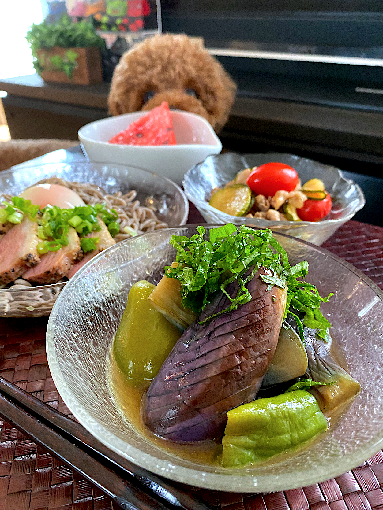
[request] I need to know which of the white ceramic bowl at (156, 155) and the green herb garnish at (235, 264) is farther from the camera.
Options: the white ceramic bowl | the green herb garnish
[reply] the white ceramic bowl
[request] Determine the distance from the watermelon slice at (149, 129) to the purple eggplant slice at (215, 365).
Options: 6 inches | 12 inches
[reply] 12 inches
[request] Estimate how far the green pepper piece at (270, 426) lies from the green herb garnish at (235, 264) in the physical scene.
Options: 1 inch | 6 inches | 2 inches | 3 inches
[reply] 3 inches
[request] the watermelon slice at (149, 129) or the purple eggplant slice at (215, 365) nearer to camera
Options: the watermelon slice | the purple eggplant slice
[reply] the purple eggplant slice
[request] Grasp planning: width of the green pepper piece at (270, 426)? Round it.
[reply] 1 inch
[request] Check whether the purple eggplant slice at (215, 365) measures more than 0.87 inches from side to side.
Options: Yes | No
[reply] Yes
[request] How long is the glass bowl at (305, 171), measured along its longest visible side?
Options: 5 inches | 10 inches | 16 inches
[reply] 5 inches
